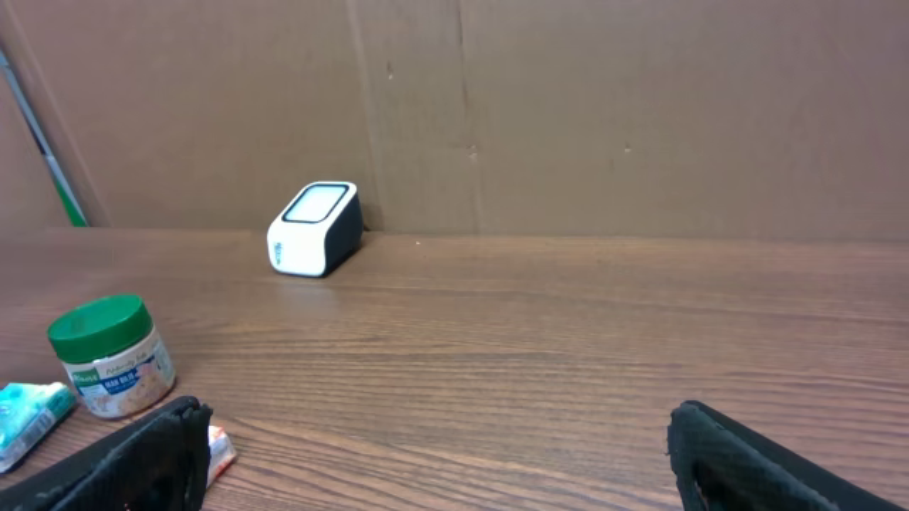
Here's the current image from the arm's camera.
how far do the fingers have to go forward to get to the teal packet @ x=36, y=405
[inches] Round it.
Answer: 8 inches
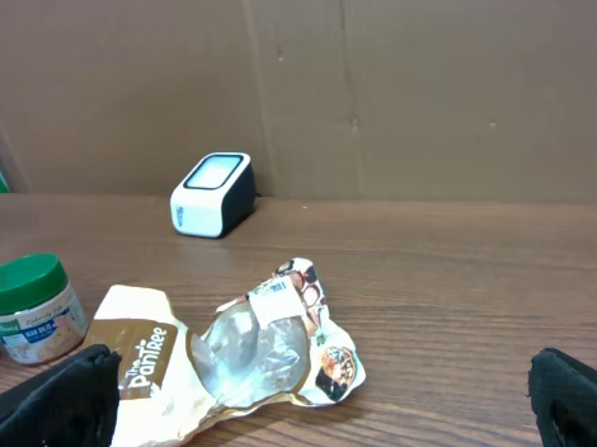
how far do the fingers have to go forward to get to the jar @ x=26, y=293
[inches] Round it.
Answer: 9 inches
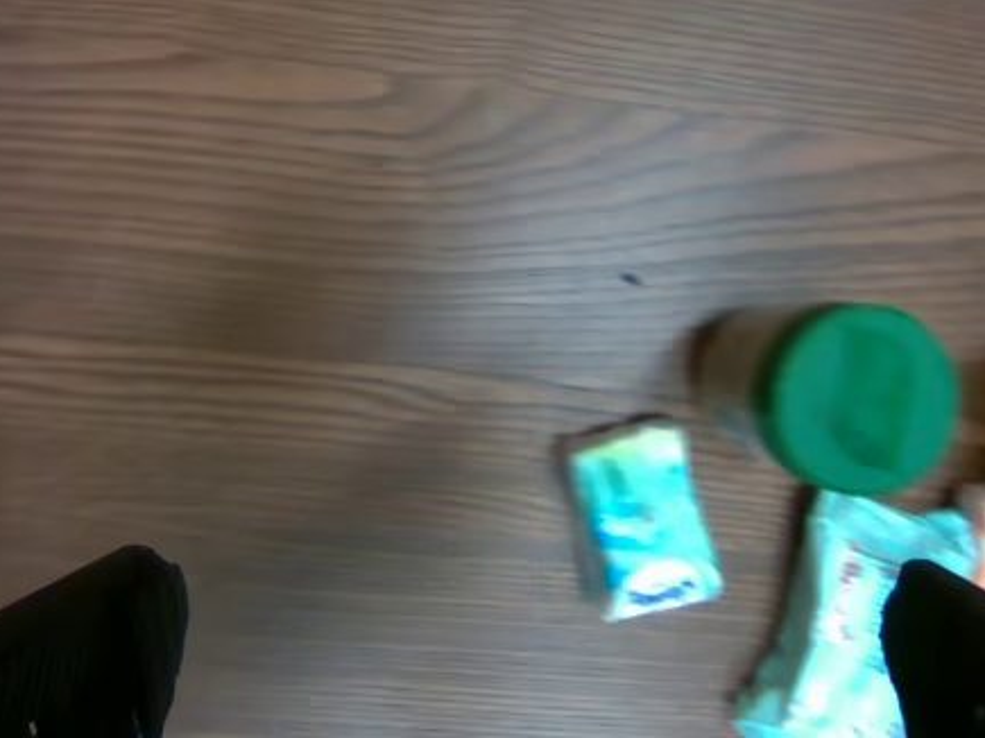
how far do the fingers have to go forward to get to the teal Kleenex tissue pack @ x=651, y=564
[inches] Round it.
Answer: 6 inches
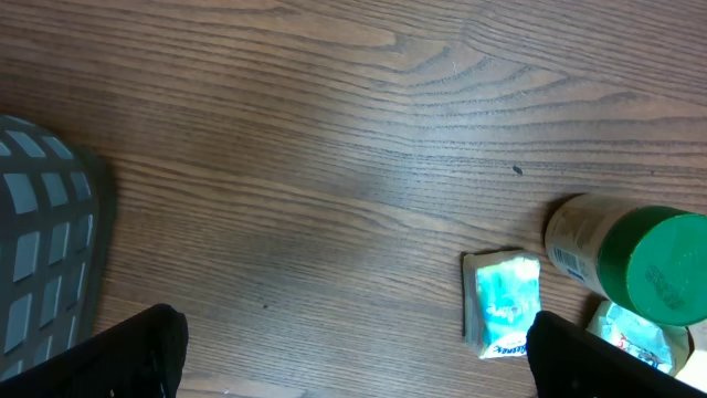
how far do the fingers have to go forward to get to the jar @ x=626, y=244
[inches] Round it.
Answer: 4 inches
